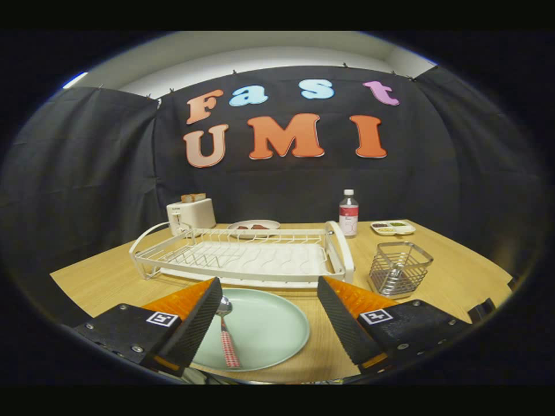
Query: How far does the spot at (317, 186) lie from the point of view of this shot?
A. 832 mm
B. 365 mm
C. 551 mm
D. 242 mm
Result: A
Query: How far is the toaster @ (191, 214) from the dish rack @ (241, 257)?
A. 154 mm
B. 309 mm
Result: B
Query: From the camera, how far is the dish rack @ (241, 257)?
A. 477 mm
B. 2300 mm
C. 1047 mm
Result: A
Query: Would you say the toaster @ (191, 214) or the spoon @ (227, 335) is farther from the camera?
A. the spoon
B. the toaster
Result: B
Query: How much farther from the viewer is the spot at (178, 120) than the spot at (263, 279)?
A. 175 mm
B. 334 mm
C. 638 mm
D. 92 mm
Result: C
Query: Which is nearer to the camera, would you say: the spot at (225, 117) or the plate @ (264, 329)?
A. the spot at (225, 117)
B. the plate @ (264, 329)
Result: B
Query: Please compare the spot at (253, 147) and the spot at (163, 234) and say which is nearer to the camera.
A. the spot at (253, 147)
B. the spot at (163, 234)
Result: B
